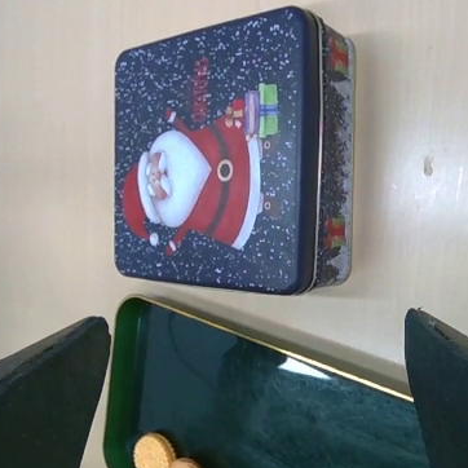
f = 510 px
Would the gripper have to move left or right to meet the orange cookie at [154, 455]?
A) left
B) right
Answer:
A
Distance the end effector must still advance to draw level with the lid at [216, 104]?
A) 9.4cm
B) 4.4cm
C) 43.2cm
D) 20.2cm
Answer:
D
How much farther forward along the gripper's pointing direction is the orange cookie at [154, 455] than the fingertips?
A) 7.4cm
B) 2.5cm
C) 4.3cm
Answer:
A
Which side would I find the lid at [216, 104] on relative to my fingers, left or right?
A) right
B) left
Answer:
B
